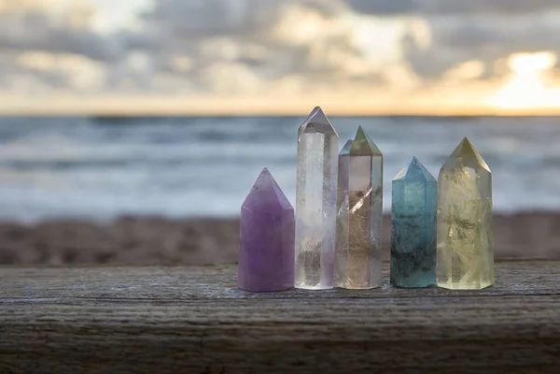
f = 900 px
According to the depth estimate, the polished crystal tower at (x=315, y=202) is 42.2 cm from the camera.
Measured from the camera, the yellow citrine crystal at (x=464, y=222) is 42.1 cm away.
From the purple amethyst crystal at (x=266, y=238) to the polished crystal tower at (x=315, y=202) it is 2.9 cm.
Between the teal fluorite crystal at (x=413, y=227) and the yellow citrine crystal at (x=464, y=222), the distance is 2.4 cm.
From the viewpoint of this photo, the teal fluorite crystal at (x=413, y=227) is 42.1 cm away.
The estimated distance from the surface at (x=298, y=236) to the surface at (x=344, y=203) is 2.7 cm.
